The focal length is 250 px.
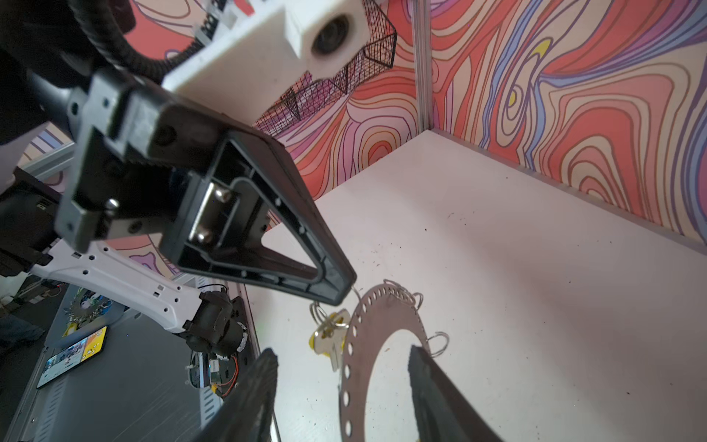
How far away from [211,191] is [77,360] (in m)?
0.83

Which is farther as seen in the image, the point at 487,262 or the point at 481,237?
the point at 481,237

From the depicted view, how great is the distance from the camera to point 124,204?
0.10m

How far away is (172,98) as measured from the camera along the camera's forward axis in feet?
0.27

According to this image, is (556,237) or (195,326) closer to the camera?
(195,326)

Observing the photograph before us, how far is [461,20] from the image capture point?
594 millimetres

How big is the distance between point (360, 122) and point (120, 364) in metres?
0.84

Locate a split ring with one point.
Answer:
(319, 310)

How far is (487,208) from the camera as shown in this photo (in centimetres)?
55.9

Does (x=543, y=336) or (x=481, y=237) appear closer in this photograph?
(x=543, y=336)

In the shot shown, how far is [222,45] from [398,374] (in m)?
0.45

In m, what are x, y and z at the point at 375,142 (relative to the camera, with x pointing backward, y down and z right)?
(-0.821, -0.243, 0.119)

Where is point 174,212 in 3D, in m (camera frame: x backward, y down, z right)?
(-0.120, -0.004, -0.079)

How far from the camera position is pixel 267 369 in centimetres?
8.2

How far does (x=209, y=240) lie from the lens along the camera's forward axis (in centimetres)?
11.4

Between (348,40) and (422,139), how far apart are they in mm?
759

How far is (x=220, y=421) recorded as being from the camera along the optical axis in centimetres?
6.2

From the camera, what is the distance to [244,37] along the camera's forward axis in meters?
0.10
